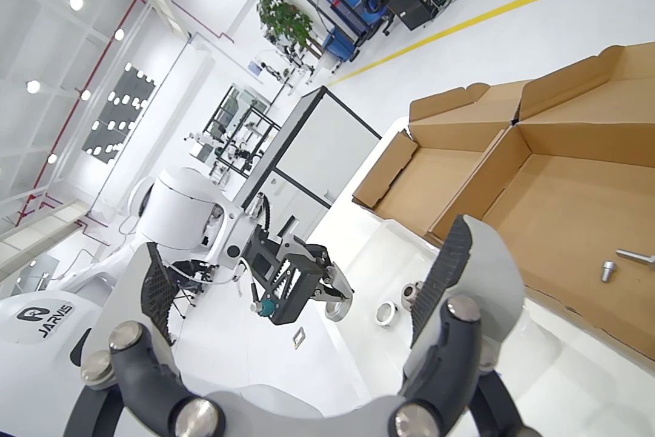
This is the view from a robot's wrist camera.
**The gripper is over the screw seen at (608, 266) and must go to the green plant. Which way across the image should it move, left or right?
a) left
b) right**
a

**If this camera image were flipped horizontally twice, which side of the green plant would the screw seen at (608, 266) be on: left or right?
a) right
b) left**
a

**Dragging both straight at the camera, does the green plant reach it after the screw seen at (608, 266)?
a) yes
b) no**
a

